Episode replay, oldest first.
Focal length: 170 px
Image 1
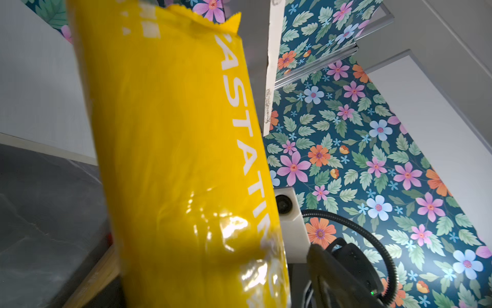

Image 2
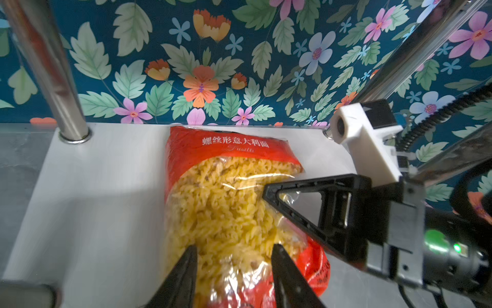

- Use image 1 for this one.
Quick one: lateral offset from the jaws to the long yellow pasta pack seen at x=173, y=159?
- 20 mm left or so.
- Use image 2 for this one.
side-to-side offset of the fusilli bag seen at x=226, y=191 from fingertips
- For the fusilli bag seen at x=226, y=191: 8 mm left.
